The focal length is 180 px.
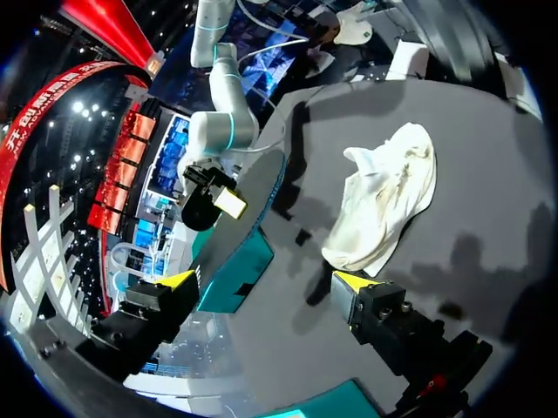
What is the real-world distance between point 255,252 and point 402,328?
46.5cm

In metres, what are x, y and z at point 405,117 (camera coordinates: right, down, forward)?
(0.293, -0.197, 0.290)

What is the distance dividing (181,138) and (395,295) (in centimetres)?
705.0

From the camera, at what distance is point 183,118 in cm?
557.1

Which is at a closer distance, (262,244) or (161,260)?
(262,244)

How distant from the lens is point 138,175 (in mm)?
5411

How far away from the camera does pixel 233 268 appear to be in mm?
483

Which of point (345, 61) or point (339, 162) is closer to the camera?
point (339, 162)

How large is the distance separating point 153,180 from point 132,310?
7232 mm

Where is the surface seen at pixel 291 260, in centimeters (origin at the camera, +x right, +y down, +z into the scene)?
(4.9, 13.6, 45.7)

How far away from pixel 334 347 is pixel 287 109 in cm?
90.9

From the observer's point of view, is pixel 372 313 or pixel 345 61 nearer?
pixel 372 313

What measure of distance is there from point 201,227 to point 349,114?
47.6cm

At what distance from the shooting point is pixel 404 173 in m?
0.211

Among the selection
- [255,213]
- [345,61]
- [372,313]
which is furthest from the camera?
[345,61]

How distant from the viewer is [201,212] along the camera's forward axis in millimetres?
298

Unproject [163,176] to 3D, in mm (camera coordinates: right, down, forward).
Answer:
(-4001, -1151, 5885)

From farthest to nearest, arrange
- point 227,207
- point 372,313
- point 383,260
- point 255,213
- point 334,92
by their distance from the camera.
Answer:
point 334,92, point 383,260, point 227,207, point 255,213, point 372,313

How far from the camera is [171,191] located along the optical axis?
6.143 m

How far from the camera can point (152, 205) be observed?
5.882 meters

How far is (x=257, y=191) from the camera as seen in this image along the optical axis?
0.207m

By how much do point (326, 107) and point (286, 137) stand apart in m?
0.212

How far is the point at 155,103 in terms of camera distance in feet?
16.127
